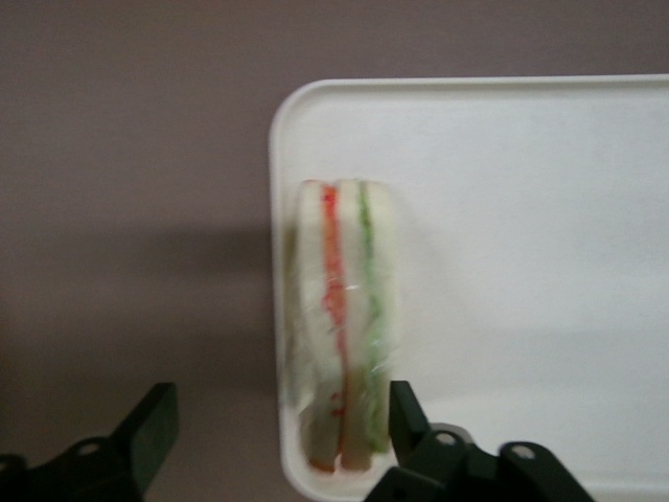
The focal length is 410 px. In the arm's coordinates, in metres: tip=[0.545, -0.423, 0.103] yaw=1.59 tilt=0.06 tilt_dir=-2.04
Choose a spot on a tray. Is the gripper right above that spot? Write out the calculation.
Tray: at (528, 183)
Going straight down, the gripper lands at: (311, 372)
Offset right in the image ≈ 0.123 m
Offset up in the image ≈ 0.084 m
Image right, in the arm's axes = (cos(yaw), sin(yaw)) = (cos(1.59), sin(1.59)) = (-0.019, 1.000)
Image up, in the arm's axes = (-sin(yaw), cos(yaw)) = (-1.000, -0.019)
Move = offset right × image right + offset up × image up = 0.123 × (-0.019, 1.000) + 0.084 × (-1.000, -0.019) = (-0.086, 0.121) m
New position = tip + move = (0.545, -0.423) + (-0.086, 0.121) = (0.459, -0.302) m
Distance to move = √((-0.086)² + 0.121²) = 0.148 m
Lined up (within 0.02 m)? 0.148 ≥ 0.02, so no
